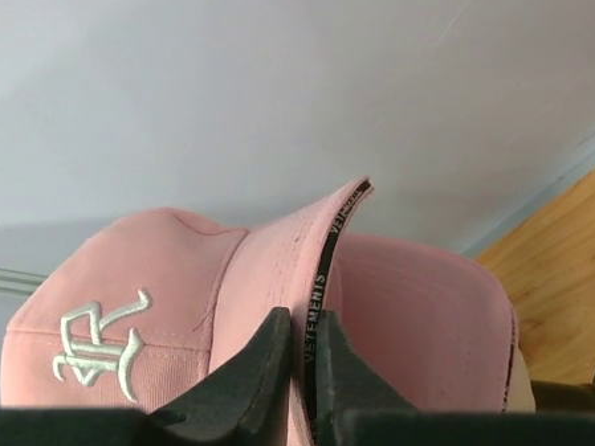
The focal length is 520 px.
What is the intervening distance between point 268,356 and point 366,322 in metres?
0.083

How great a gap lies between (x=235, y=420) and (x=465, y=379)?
0.128m

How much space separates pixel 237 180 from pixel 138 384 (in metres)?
0.478

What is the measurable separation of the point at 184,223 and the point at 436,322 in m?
0.129

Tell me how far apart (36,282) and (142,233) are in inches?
30.19

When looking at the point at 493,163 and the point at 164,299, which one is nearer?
the point at 164,299

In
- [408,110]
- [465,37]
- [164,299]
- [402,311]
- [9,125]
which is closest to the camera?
[402,311]

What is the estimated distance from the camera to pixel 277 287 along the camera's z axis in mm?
160

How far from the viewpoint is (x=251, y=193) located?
2.244 ft

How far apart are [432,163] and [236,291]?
0.472 m

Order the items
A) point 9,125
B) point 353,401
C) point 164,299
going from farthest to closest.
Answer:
point 9,125 > point 164,299 > point 353,401

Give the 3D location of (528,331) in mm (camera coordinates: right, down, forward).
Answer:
(278, 131, 598)

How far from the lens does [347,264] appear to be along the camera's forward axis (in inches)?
7.38

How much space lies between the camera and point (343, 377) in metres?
0.092

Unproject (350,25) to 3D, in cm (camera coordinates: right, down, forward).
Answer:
(4.8, -17.4, 46.5)

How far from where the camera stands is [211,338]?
201 mm

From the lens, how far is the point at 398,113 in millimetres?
550

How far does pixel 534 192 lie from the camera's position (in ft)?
2.107

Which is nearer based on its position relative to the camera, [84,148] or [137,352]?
[137,352]

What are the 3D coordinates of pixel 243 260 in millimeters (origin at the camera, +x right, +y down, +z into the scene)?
(-21, 15, 207)

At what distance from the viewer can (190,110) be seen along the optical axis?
563mm

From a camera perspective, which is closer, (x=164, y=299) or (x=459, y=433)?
(x=459, y=433)

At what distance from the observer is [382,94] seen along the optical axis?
53.0 cm
